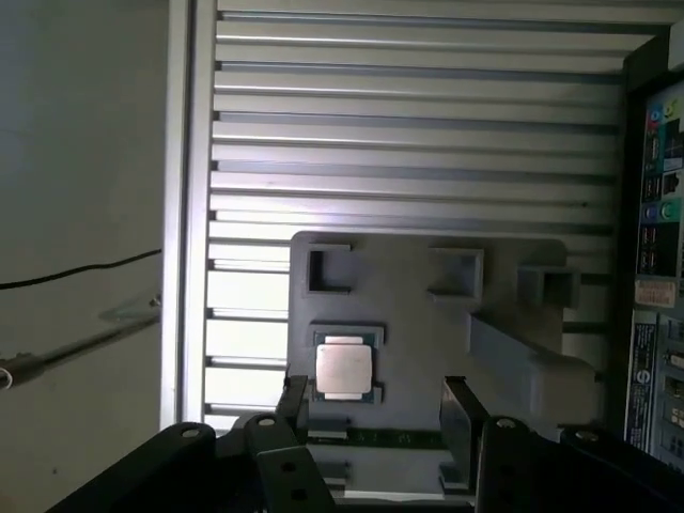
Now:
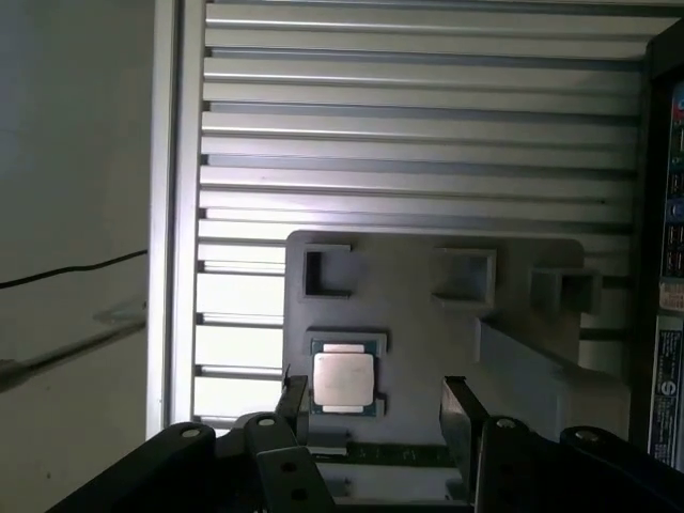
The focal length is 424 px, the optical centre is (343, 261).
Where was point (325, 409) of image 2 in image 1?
[327, 397]
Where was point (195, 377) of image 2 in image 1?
[205, 368]
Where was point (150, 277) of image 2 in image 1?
[164, 274]
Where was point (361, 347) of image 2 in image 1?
[360, 339]
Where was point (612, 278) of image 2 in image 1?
[593, 275]
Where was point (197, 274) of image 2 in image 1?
[208, 271]
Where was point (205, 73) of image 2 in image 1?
[216, 85]
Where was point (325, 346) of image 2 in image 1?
[327, 338]
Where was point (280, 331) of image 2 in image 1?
[285, 325]
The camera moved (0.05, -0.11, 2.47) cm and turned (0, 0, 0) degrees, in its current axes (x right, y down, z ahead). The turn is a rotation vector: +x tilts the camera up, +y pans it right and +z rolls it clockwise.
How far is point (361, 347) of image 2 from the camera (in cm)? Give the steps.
Match in image 1: (360, 339)
Lens distortion: small
With the camera's turn undone = (360, 339) rotated by (0, 0, 0) degrees = (360, 339)
Parallax in y = 339 − 347 = -8 px, too small to triangulate
Depth ≈ 29.7 cm
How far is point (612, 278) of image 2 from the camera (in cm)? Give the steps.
Match in image 1: (593, 275)
Lens distortion: small
With the camera's turn undone = (593, 275) rotated by (0, 0, 0) degrees = (593, 275)
Parallax in x = 593 − 612 = -19 px
Pixels from centre = 593 − 343 = 250 px
Depth = (focal length × move right − pixels from centre × move ahead) / parallax = (424 × 0.05 − 250 × 2.47) / (-19) = (21.2 − 617.5) / (-19) = -596.3 / (-19) = 31.4 cm
